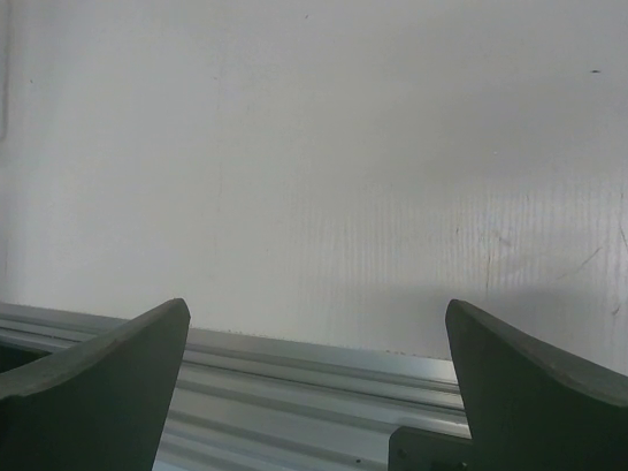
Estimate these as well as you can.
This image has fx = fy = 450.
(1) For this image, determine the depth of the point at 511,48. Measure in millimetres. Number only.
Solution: 291
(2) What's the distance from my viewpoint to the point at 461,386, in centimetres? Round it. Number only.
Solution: 13
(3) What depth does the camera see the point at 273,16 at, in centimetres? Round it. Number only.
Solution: 38
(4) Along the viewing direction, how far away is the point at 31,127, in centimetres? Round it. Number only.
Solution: 54
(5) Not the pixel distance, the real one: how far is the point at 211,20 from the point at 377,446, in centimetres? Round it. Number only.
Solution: 39
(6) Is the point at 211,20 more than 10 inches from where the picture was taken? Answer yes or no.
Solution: yes
